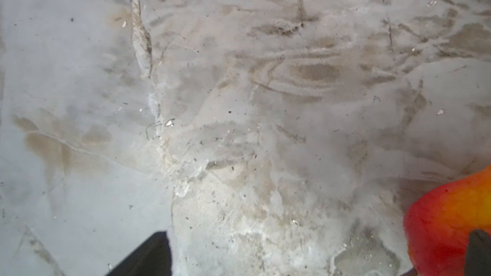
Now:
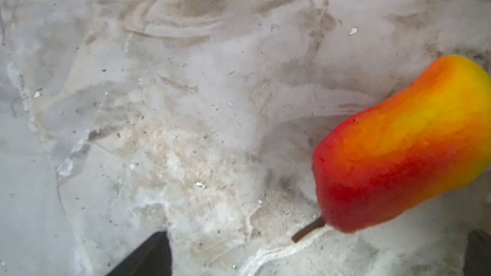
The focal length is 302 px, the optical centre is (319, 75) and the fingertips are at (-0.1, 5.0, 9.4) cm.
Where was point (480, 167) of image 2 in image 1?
out of view
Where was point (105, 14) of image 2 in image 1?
[239, 66]
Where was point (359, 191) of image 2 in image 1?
[460, 253]
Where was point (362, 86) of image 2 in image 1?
[443, 159]
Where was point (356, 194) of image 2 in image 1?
[456, 255]
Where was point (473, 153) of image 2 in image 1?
out of view
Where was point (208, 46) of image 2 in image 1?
[319, 105]
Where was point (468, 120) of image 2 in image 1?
out of view
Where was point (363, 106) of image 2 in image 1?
[442, 176]
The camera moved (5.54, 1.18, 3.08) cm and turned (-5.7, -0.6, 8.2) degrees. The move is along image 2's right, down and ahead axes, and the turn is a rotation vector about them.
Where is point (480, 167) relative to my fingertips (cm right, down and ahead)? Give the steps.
Match in image 1: out of view, so can't triangulate
Depth by eye: about 10.6 cm
Right of the camera = (x - centre x) * depth / focal length = (480 - 319) * 10.6 / 302 = 5.7 cm
Down from the camera = (y - centre y) * depth / focal length = (167 - 75) * 10.6 / 302 = 3.2 cm
Offset = (right, down, depth) - fingertips = (5.7, 3.2, 10.6) - (-0.1, 5.0, 9.4) = (5.8, -1.8, 1.2) cm
If I closed now, would that point be between the fingertips? no
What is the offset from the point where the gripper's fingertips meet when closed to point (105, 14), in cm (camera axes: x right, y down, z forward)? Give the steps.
Match in image 1: (239, 66)
Lens distortion: small
Without the rotation = (239, 66) rotated by (5.7, 0.6, -8.2) degrees = (239, 47)
Disparity in x = 239 - 105 = 134 px
Pixels from centre = 239 - 319 = -80 px
Depth = (focal length * move right - pixels from centre * move ahead) / disparity = (302 * 5.54 - (-80) * 3.08) / 134 = (1673.08 - (-246.4)) / 134 = 1919.48 / 134 = 14.3 cm
Right of the camera: about -10.2 cm
Down from the camera: about -2.7 cm
Offset = (right, down, depth) - fingertips = (-10.2, -2.7, 14.3) - (-0.1, 5.0, 9.4) = (-10.1, -7.7, 4.9) cm
If I closed now, would that point be between the fingertips? no
